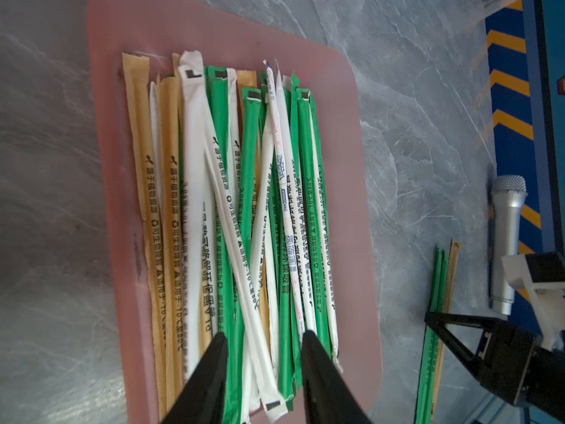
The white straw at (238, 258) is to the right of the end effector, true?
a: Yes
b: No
b

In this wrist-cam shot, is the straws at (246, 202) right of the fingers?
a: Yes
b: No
b

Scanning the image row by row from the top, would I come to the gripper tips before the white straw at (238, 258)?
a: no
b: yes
a

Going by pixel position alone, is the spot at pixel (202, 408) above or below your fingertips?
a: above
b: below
b

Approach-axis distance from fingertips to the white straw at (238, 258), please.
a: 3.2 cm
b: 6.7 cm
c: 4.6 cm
b

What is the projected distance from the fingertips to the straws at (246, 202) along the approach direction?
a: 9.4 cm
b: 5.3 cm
a

